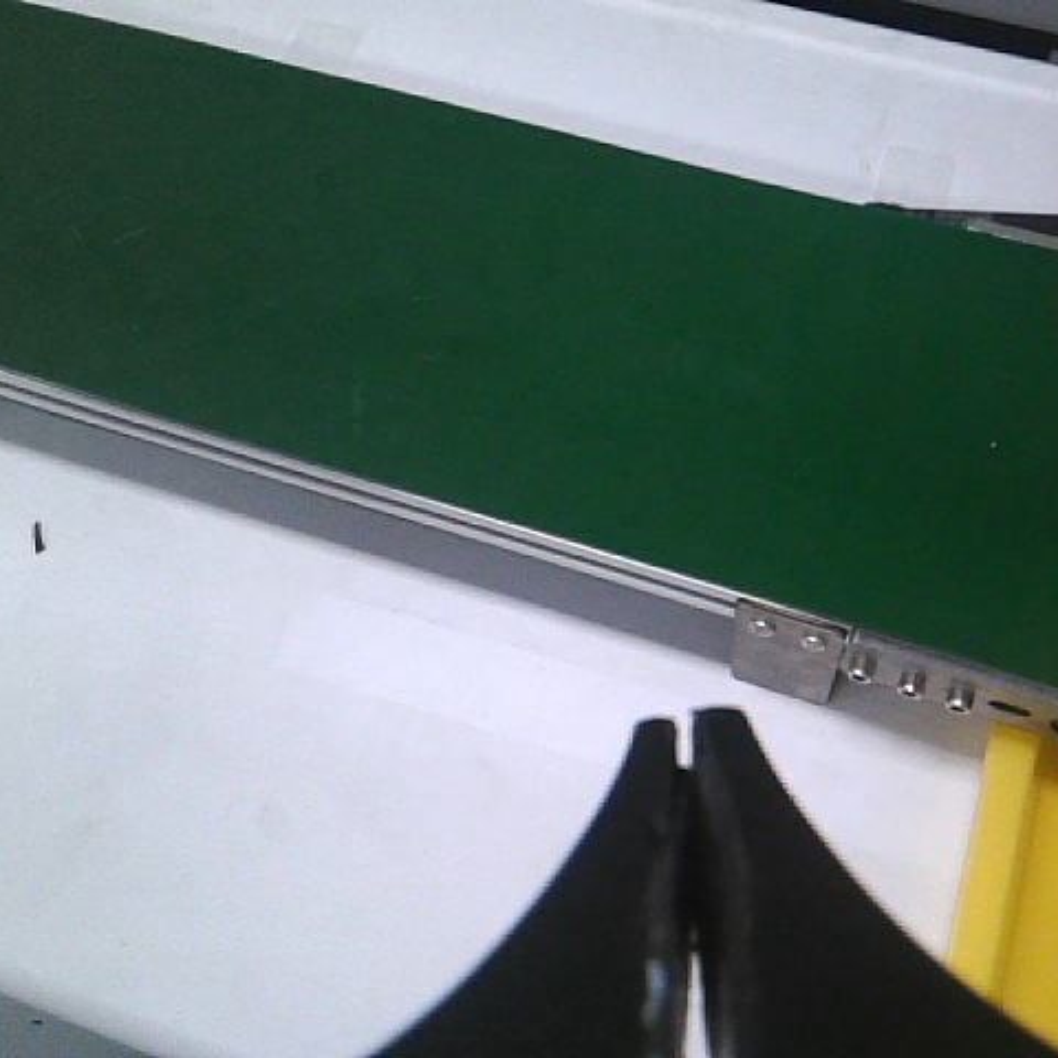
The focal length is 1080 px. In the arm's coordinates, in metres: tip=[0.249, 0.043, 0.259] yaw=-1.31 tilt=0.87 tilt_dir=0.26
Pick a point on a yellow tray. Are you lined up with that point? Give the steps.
Yellow tray: pixel (1056, 942)
Spot straight below the gripper: (708, 1005)
Gap right in the picture ≈ 0.107 m
Gap up in the picture ≈ 0.016 m
Picture right, in the arm's axes = (cos(yaw), sin(yaw)) = (cos(-1.31), sin(-1.31)) = (0.258, -0.966)
Picture up, in the arm's axes = (-sin(yaw), cos(yaw)) = (0.966, 0.258)
Move = gap right × picture right + gap up × picture up = 0.107 × (0.258, -0.966) + 0.016 × (0.966, 0.258) = (0.043, -0.099) m
Target = tip + move = (0.249, 0.043) + (0.043, -0.099) = (0.292, -0.056) m
Distance to move = √(0.043² + (-0.099)²) = 0.108 m
Lined up (within 0.02 m)? 0.108 ≥ 0.02, so no
